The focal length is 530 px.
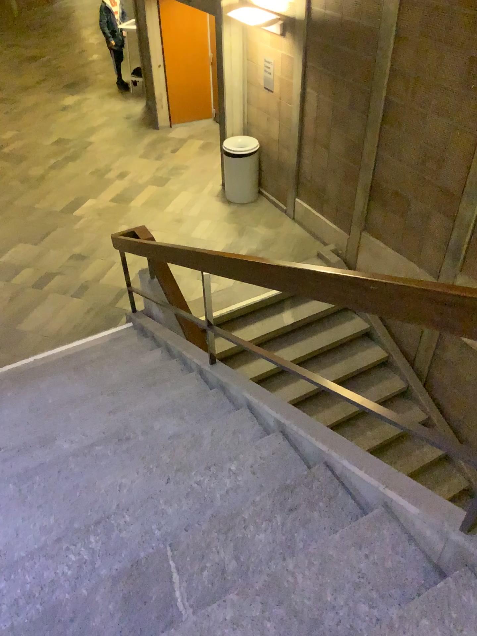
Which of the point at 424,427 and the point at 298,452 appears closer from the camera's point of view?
the point at 424,427

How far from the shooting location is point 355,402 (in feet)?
6.06

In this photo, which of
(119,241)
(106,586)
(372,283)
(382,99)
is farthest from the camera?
(382,99)

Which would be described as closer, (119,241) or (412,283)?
(412,283)

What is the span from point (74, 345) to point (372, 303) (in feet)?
12.1

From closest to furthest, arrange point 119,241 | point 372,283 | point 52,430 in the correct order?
point 372,283, point 52,430, point 119,241

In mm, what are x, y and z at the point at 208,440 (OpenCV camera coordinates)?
(-142, 636, 2607)

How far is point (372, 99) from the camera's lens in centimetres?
468

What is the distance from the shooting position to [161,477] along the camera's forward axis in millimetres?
2398

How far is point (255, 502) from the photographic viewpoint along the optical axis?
2.08 m

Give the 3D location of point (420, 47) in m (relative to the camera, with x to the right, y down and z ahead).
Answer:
(1.40, -2.03, 4.05)

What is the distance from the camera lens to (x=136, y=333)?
15.2 ft

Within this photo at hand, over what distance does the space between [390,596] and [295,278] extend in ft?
3.45

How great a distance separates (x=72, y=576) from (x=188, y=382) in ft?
4.95

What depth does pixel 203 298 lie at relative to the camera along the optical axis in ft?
9.48

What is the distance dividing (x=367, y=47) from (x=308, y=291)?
3.58 m

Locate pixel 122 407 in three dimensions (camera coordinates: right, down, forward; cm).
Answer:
(-71, 59, 321)

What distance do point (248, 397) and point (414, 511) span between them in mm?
1174

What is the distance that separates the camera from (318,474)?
211cm

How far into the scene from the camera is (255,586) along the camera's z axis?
5.39ft

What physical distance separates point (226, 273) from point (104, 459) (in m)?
1.14

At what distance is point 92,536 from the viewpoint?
2.09m
